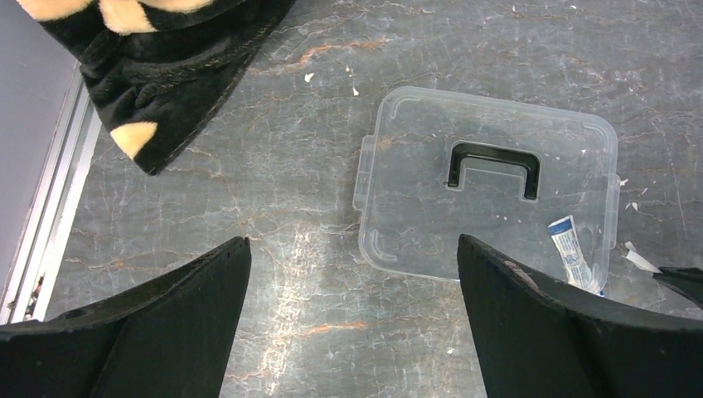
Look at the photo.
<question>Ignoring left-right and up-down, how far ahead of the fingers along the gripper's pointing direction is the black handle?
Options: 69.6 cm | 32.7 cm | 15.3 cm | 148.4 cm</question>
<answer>15.3 cm</answer>
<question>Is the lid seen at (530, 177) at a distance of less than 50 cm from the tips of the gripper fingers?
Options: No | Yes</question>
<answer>Yes</answer>
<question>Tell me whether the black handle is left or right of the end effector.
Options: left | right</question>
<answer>right</answer>
